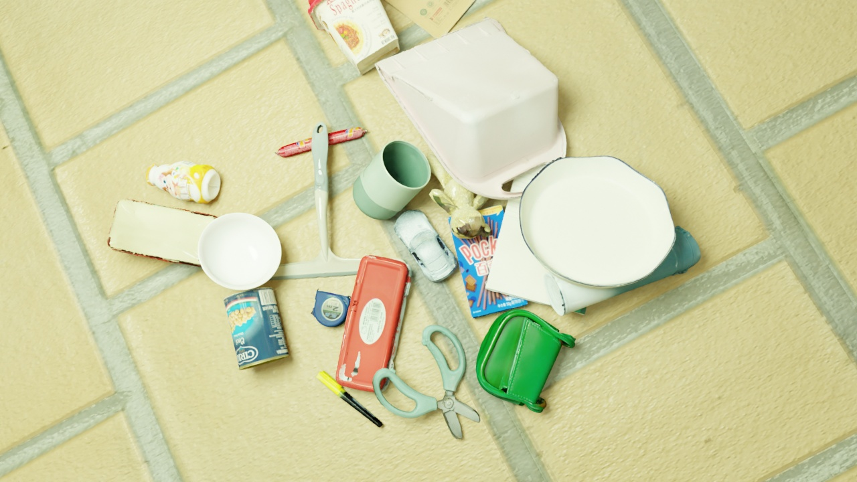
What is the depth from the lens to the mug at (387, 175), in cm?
91.7
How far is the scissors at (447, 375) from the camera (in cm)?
89.5
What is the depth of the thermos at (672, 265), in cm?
86.6
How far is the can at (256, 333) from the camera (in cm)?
92.4
